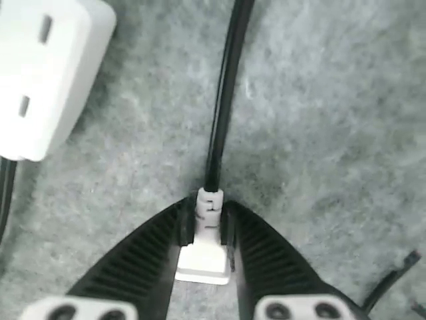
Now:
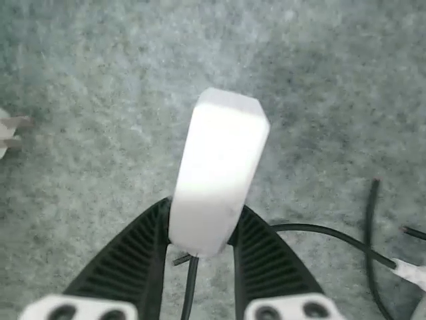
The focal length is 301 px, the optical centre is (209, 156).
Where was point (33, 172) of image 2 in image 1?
out of view
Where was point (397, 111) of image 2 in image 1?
out of view
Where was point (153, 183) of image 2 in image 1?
[130, 187]
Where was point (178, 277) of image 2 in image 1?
hidden
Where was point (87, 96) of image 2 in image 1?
hidden
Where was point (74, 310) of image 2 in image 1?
on the gripper
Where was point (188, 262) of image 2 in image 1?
hidden
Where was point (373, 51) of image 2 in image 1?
out of view
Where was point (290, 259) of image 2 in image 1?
on the gripper
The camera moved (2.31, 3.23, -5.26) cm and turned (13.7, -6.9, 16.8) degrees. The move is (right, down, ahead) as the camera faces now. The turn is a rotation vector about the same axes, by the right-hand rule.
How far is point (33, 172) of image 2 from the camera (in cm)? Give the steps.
Same point in image 1: out of view, so can't triangulate
Estimated depth ≈ 17.0 cm
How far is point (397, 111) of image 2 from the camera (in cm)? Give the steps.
Same point in image 1: out of view, so can't triangulate
Estimated depth ≈ 15.6 cm
